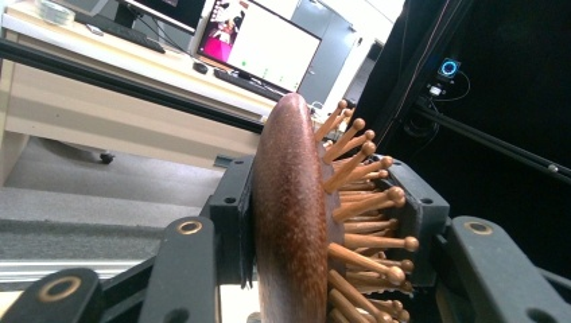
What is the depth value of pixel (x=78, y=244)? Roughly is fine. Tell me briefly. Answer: Around 1.1m.
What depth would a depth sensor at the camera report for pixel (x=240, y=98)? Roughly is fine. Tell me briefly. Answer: It's roughly 1.3m from the lens.
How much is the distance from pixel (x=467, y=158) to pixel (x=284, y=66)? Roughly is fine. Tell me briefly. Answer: My estimate is 1.1m.
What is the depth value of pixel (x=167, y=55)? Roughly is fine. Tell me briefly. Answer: That's 1.3m.
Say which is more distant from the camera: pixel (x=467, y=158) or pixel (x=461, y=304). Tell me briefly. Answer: Pixel (x=467, y=158) is further.
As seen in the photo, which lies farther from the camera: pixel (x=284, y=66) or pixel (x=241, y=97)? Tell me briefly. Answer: Looks like pixel (x=284, y=66).
